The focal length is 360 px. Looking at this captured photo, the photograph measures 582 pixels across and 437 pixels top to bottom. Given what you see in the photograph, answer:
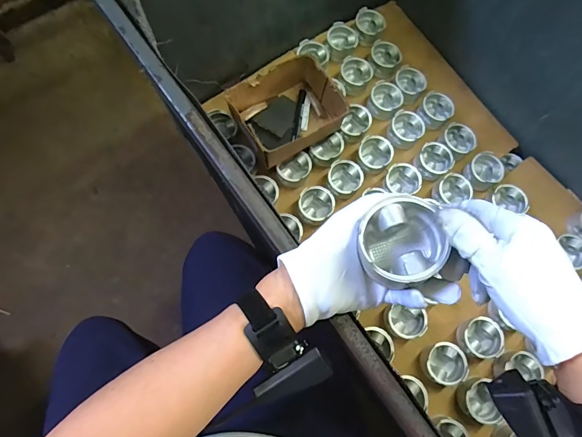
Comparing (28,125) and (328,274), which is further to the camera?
(28,125)

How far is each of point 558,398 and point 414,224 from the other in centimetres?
17.4

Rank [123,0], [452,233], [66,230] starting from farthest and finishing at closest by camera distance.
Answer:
[66,230] → [123,0] → [452,233]

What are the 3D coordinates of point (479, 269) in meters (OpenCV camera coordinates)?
(0.146, 0.039, 0.266)

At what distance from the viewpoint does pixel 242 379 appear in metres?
0.31

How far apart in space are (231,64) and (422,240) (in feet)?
2.31

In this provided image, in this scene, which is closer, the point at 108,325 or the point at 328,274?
the point at 328,274

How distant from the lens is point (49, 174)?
1133 mm

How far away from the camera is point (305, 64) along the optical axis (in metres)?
0.79

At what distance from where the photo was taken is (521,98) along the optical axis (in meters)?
0.81

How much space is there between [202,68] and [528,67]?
2.373 ft

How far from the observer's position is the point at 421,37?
0.95 m

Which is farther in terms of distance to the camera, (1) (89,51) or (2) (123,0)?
(1) (89,51)

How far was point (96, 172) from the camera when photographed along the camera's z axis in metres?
1.15

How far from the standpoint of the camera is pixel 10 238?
109.6 centimetres

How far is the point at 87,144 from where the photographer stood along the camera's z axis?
116.8 centimetres

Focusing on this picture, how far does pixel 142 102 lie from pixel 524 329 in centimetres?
123.7

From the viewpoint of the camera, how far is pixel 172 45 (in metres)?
0.71

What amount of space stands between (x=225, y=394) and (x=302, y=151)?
1.942 feet

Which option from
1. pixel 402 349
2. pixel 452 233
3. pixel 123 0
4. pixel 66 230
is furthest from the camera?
pixel 66 230

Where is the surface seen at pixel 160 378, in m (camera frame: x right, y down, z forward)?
(-0.099, 0.122, 0.282)

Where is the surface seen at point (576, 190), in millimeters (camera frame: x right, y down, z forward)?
(680, -65, 801)

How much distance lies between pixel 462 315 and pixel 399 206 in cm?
54.0
